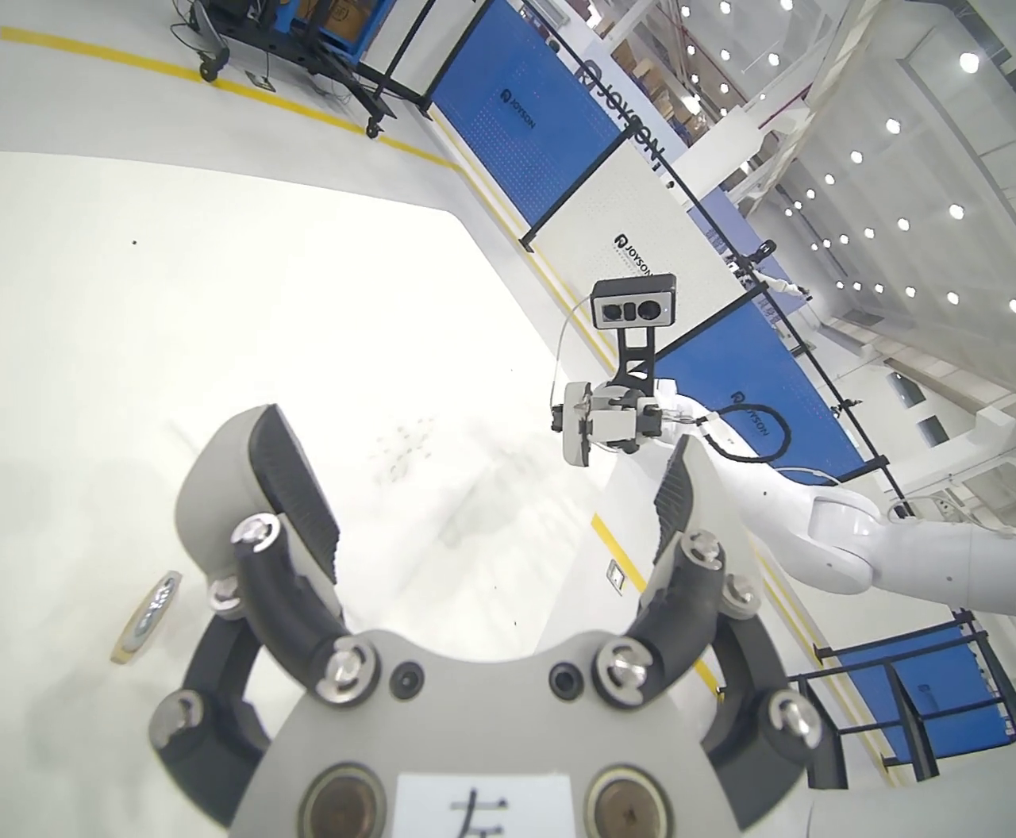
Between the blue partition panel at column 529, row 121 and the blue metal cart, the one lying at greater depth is the blue partition panel.
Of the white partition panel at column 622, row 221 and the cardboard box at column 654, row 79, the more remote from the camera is the cardboard box.
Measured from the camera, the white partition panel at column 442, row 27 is two hundred forty-seven centimetres away.
